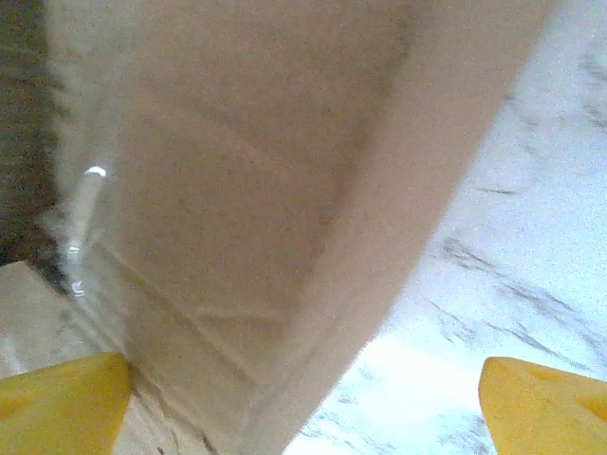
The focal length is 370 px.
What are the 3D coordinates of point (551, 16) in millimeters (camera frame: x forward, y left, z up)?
(167, -112, 97)

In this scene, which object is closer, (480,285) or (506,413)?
(506,413)

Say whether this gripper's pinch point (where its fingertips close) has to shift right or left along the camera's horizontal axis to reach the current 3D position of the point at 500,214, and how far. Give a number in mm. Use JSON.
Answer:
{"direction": "right", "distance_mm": 99}

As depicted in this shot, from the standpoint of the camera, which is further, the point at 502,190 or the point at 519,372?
the point at 502,190

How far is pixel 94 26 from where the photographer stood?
18.4 centimetres

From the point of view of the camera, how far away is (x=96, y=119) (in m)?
0.19

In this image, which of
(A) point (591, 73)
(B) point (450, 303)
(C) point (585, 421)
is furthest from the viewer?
(B) point (450, 303)

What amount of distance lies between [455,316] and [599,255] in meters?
0.07

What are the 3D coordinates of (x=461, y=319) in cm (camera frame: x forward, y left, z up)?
(20.6, -8.8, -4.9)

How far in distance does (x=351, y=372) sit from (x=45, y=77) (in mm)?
251

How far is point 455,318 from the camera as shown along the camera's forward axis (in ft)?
0.68

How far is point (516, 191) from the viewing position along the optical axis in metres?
0.18

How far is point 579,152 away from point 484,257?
0.06 m

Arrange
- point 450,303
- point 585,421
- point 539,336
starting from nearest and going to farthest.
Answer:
1. point 585,421
2. point 539,336
3. point 450,303

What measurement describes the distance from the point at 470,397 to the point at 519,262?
0.08 metres

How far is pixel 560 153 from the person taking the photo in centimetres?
17.1

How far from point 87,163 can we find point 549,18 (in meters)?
0.23

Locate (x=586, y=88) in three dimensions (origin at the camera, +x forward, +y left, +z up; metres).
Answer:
(0.162, -0.124, 0.062)

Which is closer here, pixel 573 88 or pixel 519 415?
pixel 519 415

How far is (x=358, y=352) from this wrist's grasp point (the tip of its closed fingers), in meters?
0.16

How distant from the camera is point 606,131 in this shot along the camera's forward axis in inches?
6.30

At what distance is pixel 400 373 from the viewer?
0.23 m

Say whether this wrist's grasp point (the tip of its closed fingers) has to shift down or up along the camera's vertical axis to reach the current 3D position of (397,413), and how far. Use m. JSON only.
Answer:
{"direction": "down", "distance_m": 0.080}

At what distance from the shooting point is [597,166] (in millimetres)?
163

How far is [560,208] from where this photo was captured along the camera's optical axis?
0.568 feet

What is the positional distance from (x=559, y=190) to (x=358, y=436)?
198 mm

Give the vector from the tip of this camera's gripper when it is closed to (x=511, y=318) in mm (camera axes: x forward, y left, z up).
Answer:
(97, -107, -9)
